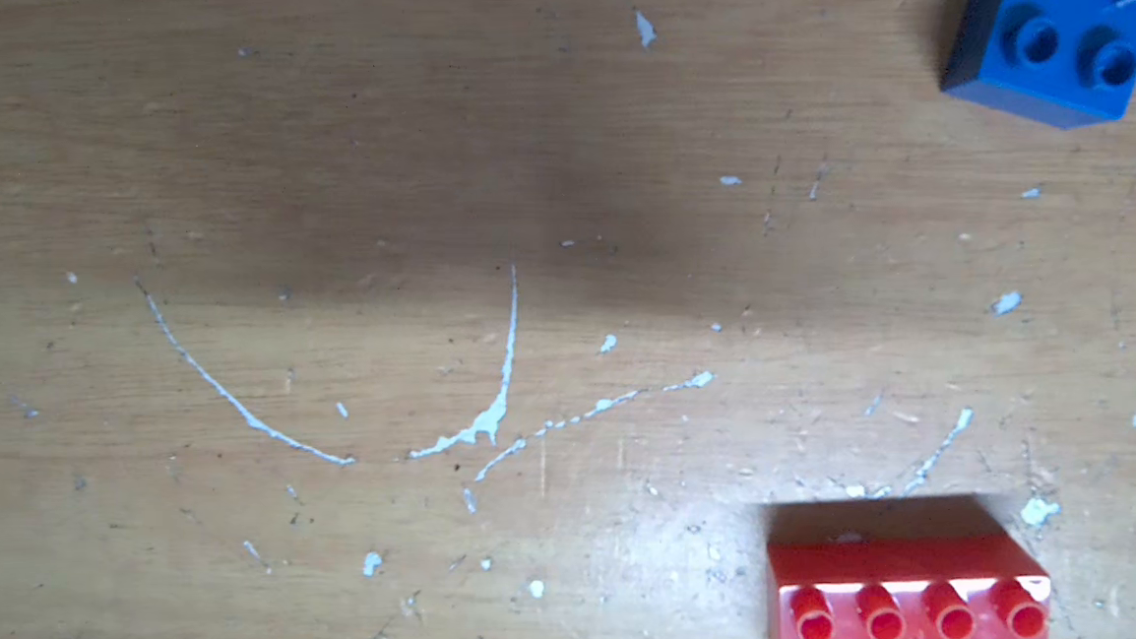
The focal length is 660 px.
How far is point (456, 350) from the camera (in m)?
0.172
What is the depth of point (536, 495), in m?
0.178
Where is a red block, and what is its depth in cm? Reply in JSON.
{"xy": [894, 614], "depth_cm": 15.4}
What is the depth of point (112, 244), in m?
0.170
